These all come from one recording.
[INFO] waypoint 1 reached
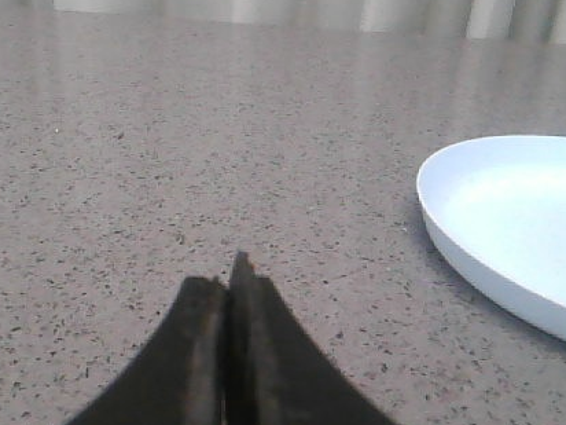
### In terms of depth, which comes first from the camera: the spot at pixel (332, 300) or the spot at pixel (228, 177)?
Closer: the spot at pixel (332, 300)

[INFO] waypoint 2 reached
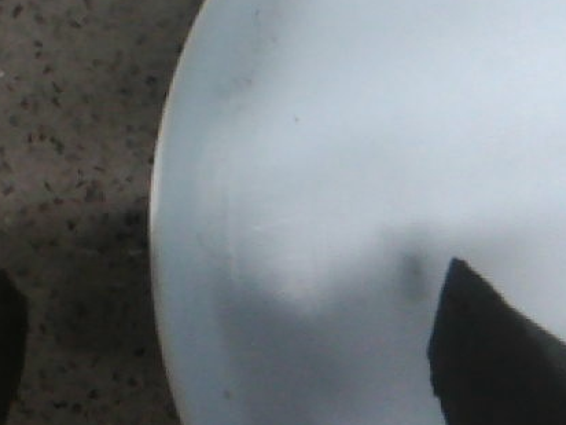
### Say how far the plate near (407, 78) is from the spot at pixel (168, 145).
Around 54 mm.

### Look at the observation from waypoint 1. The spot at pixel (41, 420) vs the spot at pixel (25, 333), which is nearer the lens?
It looks like the spot at pixel (41, 420) is nearer.

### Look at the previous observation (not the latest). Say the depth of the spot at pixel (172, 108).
438 mm or so.

